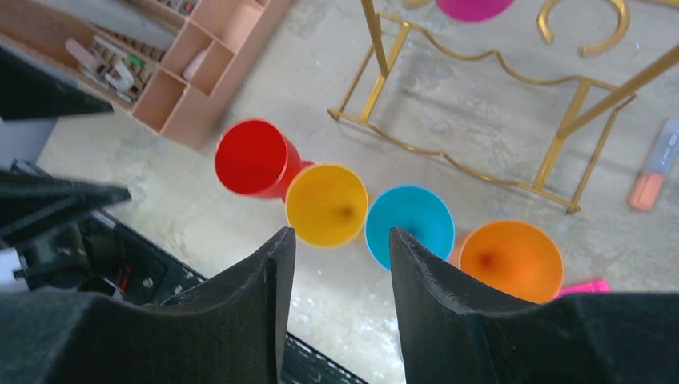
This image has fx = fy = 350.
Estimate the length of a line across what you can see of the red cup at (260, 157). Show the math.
True span ≈ 8.2 cm
Opposite edges: (234, 193), (279, 132)
Span in pixels = √((279 − 234)² + (193 − 132)²) = 76 px
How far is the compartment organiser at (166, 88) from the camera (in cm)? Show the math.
True span ≈ 8.2 cm
Opposite edges: (144, 123), (173, 76)
Span in pixels = √((173 − 144)² + (123 − 76)²) = 55 px
Distance = focal length × true span / span in pixels = 350 × 8.2 / 55 = 52.2 cm
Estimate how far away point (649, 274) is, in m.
0.41
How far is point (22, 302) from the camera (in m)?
0.03
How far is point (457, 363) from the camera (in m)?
0.06
